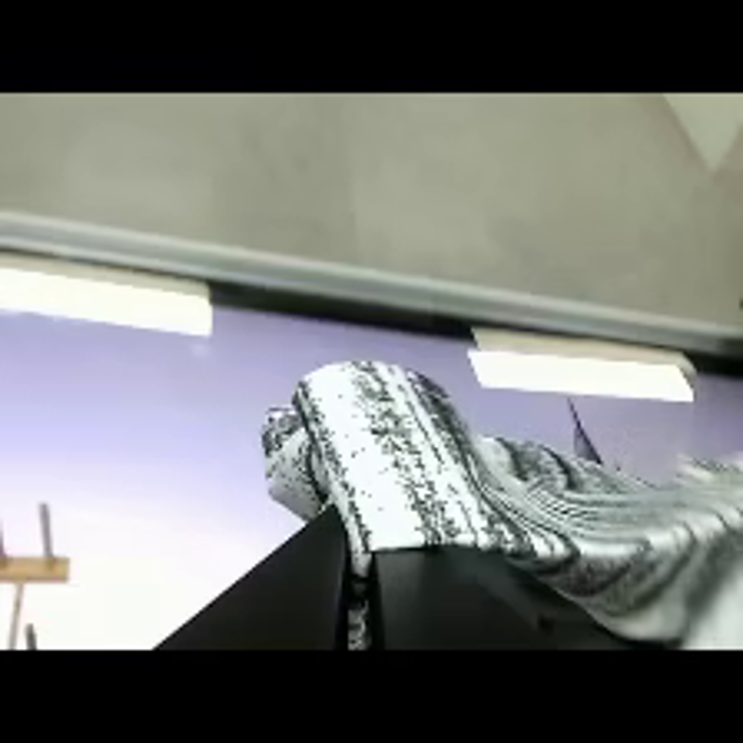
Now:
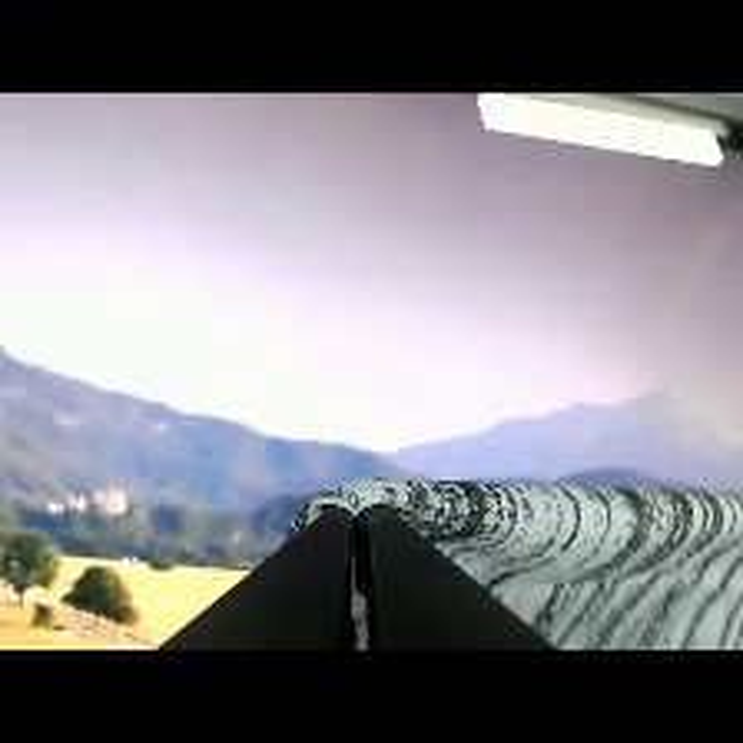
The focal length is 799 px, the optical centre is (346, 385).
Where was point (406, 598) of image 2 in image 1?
on the gripper
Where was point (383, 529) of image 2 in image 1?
on the gripper
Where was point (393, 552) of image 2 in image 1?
on the gripper
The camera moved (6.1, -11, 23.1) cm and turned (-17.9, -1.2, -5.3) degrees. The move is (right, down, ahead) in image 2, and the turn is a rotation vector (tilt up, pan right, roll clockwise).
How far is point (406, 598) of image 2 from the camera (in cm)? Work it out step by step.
Same point in image 1: it moves with the camera, so can't triangulate
Depth by eye ≈ 12.4 cm
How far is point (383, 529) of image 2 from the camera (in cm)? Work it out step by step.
Same point in image 1: it moves with the camera, so can't triangulate
Depth by eye ≈ 14.7 cm
